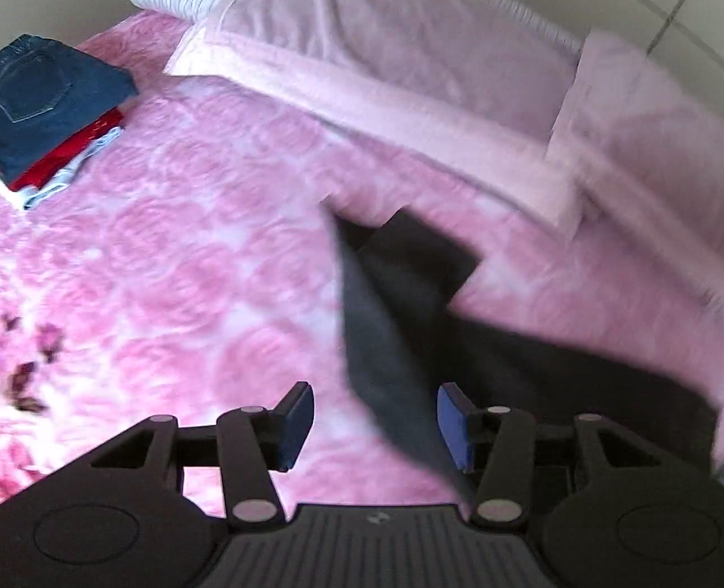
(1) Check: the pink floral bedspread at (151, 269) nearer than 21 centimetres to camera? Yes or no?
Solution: no
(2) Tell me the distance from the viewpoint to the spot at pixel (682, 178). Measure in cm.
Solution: 51.0 centimetres
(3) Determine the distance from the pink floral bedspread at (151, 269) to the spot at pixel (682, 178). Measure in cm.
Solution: 78.6 centimetres
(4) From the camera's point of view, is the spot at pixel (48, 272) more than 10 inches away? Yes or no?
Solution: yes
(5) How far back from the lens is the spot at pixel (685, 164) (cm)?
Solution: 51.1 centimetres
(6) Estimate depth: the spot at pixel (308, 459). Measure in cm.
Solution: 40.4 centimetres
